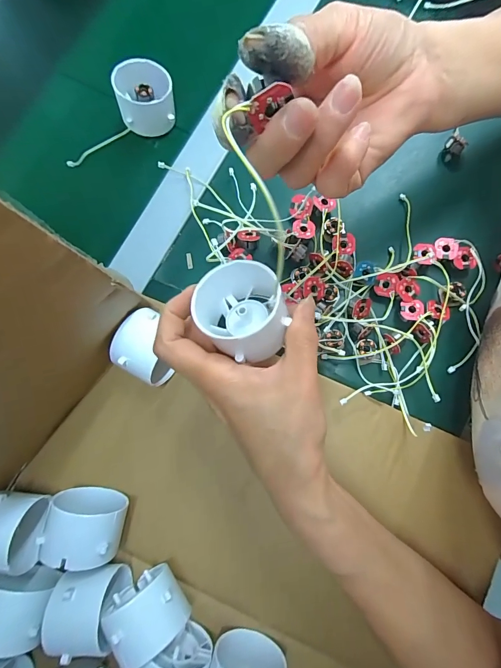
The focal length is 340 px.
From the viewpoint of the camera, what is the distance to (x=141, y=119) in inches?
13.18

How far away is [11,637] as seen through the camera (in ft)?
0.71

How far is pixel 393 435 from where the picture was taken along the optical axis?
263 mm

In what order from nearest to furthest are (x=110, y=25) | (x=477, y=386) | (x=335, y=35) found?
(x=335, y=35), (x=477, y=386), (x=110, y=25)

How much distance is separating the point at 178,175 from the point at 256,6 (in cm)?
75.6

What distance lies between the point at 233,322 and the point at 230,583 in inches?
7.91

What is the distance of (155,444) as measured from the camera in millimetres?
274

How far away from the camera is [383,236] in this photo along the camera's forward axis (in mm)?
305

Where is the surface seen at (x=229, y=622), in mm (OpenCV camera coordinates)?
(-14, 214, 247)

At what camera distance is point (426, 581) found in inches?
7.73

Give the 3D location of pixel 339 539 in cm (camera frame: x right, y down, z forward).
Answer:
(4.8, 11.0, 17.5)

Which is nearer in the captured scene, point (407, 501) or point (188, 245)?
point (407, 501)

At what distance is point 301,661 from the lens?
0.24 metres

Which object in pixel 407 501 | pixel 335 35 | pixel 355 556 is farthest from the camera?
pixel 407 501

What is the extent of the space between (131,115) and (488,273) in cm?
35.1

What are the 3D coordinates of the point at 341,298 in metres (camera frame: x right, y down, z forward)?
(0.080, -0.028, 0.293)

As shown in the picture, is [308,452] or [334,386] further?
[334,386]

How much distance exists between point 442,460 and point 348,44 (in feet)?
0.90

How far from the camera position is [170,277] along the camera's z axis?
1.032 ft

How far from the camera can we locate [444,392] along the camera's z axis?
0.893 feet

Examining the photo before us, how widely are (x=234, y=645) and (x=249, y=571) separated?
0.06 m

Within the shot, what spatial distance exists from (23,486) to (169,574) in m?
0.14

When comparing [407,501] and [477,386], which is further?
[407,501]
